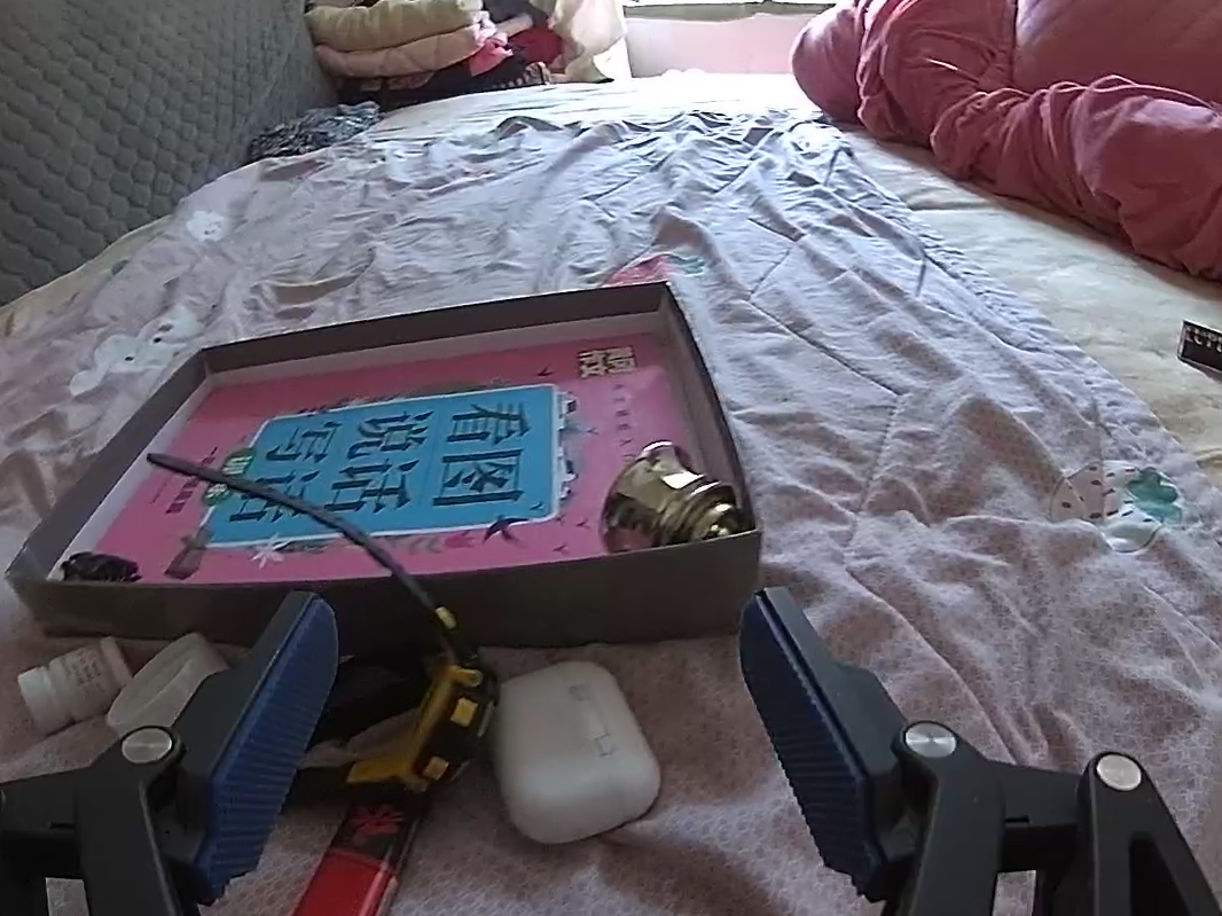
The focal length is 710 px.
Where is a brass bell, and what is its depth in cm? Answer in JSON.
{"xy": [672, 509], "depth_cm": 21.6}
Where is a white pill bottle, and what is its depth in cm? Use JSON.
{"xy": [70, 681], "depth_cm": 20.9}
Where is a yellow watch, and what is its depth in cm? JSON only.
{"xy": [454, 710], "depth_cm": 18.0}
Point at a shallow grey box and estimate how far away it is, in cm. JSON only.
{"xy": [620, 615], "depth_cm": 22.0}
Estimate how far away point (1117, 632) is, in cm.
17.3
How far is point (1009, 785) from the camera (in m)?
0.064
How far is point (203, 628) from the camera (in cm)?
23.1
